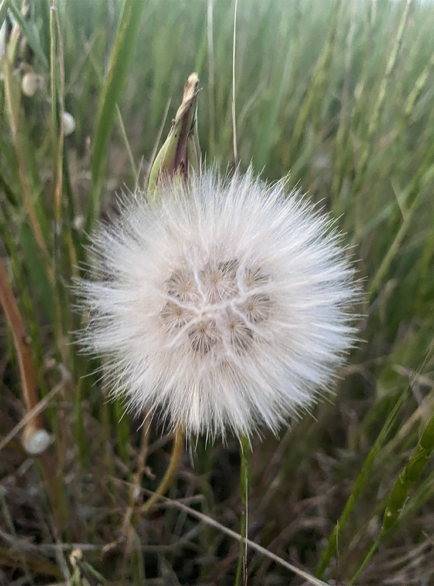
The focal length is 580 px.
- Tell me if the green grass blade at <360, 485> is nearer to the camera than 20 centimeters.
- yes
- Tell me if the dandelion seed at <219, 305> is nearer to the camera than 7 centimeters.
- no
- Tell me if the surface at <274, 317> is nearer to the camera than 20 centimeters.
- yes
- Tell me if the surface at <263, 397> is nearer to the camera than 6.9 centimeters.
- no
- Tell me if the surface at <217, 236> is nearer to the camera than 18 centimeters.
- yes
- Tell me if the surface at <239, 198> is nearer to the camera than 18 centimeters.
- yes
